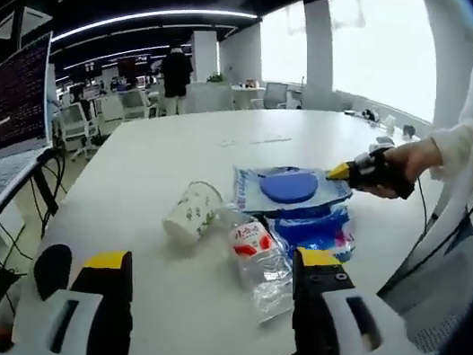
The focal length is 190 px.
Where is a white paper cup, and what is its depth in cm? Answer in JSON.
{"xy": [191, 216], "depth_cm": 25.0}
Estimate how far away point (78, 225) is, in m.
0.293
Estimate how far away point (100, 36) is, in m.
3.715
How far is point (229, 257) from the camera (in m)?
0.247
